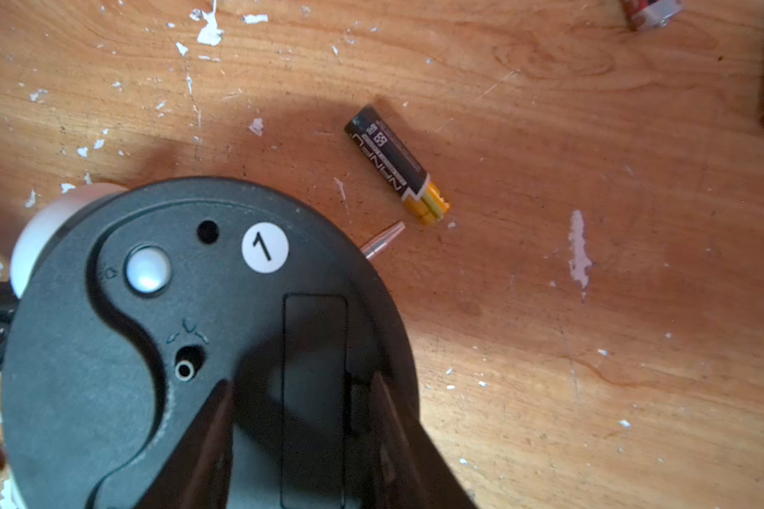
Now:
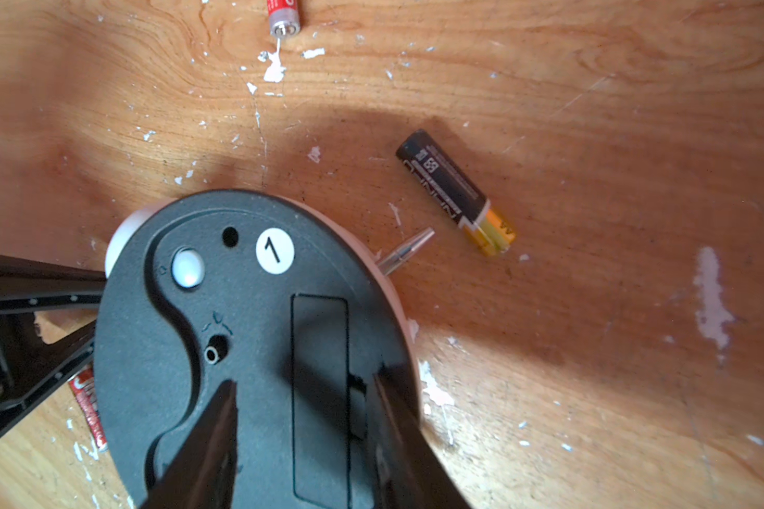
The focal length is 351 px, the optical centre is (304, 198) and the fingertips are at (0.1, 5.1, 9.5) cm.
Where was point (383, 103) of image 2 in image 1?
[329, 78]
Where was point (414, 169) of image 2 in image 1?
[364, 143]
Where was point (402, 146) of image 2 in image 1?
[352, 121]
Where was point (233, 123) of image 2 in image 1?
[158, 87]
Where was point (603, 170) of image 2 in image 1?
[510, 149]
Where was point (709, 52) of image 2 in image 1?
[580, 59]
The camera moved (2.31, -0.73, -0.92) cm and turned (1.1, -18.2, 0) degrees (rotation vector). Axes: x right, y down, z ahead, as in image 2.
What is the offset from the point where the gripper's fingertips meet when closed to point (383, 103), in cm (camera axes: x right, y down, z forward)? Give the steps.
In image 1: (329, 78)
Lens distortion: small
Without the rotation = (329, 78) rotated by (-1.1, 18.2, 0) degrees = (447, 77)
Disparity in x = 447 - 383 = 64 px
Pixels from centre = 447 - 304 = 143 px
Depth = (focal length * move right - pixels from centre * move ahead) / disparity = (351 * 2.31 - 143 * (-0.92)) / 64 = (810.81 - (-131.56)) / 64 = 942.37 / 64 = 14.7 cm
Right of the camera: about 3.3 cm
Down from the camera: about -3.7 cm
From the fingertips = (right, down, depth) - fingertips = (3.3, -3.7, 14.7) - (0.1, 5.1, 9.5) = (3.2, -8.8, 5.2) cm
If I closed now, would that point be between the fingertips? no
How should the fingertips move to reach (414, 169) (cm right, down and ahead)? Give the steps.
In image 1: (364, 143)
Lens distortion: small
Without the rotation = (364, 143) rotated by (-1.1, 18.2, 0) degrees = (489, 144)
Disparity in x = 489 - 414 = 75 px
Pixels from centre = 489 - 304 = 185 px
Depth = (focal length * move right - pixels from centre * move ahead) / disparity = (351 * 2.31 - 185 * (-0.92)) / 75 = (810.81 - (-170.2)) / 75 = 981.01 / 75 = 13.1 cm
Right of the camera = (x - centre x) * depth / focal length = (414 - 304) * 13.1 / 351 = 4.1 cm
Down from the camera = (y - centre y) * depth / focal length = (169 - 198) * 13.1 / 351 = -1.1 cm
From the fingertips = (right, down, depth) - fingertips = (4.1, -1.1, 13.1) - (0.1, 5.1, 9.5) = (4.0, -6.2, 3.6) cm
If I closed now, would that point be between the fingertips? no
